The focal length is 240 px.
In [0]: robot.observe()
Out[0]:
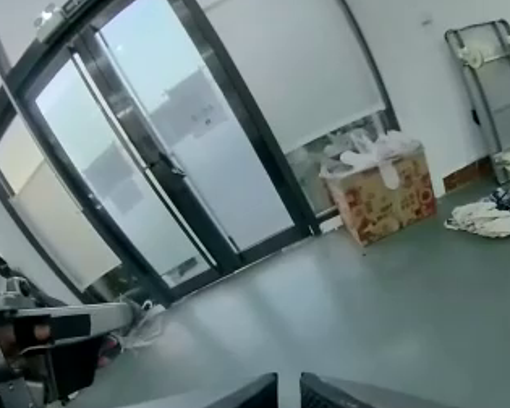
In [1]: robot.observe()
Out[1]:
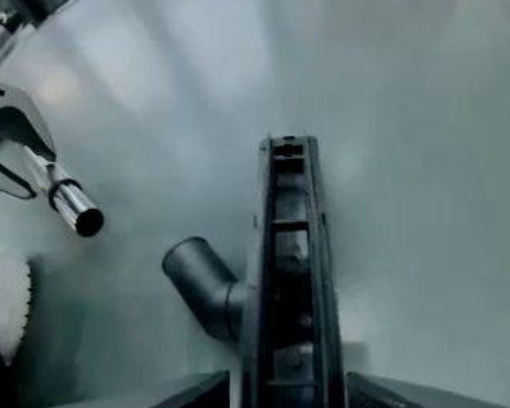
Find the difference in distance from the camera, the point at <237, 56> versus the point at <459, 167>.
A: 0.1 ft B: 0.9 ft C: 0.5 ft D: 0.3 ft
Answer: C
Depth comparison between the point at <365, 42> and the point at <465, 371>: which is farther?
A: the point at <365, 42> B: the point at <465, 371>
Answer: A
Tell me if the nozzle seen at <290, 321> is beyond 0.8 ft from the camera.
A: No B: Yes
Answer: A
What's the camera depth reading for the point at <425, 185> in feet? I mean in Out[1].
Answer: 0.6 ft
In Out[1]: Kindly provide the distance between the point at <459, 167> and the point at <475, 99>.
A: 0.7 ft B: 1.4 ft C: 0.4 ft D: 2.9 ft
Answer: C
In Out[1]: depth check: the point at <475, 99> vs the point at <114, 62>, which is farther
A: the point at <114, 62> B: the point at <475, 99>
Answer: A
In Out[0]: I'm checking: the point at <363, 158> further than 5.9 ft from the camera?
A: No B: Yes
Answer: A
